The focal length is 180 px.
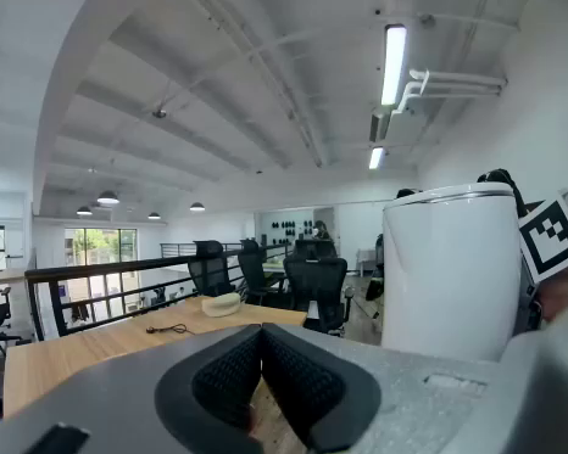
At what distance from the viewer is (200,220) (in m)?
6.305

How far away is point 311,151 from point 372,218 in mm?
2700

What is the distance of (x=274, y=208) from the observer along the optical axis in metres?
6.128

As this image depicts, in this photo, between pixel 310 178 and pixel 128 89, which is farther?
pixel 310 178

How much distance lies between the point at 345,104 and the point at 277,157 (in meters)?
2.710

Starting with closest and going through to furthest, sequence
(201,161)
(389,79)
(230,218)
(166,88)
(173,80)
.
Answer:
(389,79) < (173,80) < (166,88) < (201,161) < (230,218)

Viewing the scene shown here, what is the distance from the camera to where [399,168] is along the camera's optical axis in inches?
202.87

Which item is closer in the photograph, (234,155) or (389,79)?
(389,79)

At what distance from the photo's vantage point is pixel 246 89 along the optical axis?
8.728 ft

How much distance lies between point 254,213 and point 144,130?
4.023 m

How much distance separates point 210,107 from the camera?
2.752 m

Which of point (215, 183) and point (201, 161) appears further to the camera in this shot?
point (215, 183)

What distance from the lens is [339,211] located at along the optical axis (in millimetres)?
5739

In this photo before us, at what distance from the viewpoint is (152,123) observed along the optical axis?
2.939 metres

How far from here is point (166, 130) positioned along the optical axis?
3.277 meters

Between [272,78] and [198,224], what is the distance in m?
5.515

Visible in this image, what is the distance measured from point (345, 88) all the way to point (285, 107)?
3.467ft

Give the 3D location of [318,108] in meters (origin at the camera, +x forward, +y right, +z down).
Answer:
(3.170, 0.700, -2.245)

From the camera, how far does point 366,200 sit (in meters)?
5.436

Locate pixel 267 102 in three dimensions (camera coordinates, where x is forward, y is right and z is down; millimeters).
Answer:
(3065, -262, -2335)

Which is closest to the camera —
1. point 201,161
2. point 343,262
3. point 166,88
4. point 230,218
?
point 343,262

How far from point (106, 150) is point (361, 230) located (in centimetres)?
744.6

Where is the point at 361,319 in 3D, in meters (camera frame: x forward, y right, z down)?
(2.490, 1.167, 1.359)
